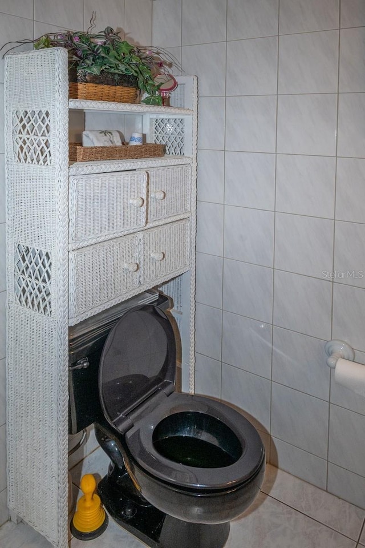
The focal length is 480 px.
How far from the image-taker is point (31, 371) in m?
1.51

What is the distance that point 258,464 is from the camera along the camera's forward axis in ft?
4.76

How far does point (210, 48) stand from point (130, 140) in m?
0.50

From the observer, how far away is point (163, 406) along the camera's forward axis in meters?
1.70

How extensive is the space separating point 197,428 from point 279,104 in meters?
1.18

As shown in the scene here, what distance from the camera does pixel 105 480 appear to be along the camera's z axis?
1.82m

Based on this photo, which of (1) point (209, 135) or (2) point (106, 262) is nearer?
(2) point (106, 262)

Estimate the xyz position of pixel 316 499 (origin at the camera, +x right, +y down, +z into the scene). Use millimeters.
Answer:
(519, 875, 1863)

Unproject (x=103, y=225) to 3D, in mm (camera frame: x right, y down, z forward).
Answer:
(-246, -150, 1495)

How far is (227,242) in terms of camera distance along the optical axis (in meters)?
1.96

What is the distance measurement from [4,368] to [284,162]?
1.21 meters

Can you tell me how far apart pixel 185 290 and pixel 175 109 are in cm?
72

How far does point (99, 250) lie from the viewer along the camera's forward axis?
4.89ft

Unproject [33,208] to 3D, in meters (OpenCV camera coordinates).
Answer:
(-0.44, -0.19, 1.41)

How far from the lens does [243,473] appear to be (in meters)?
1.40

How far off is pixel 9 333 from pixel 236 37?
4.34 feet

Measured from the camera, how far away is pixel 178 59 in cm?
194

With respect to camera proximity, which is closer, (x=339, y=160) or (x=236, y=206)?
(x=339, y=160)

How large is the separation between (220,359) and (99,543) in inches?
32.9

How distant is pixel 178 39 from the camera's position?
1922 millimetres
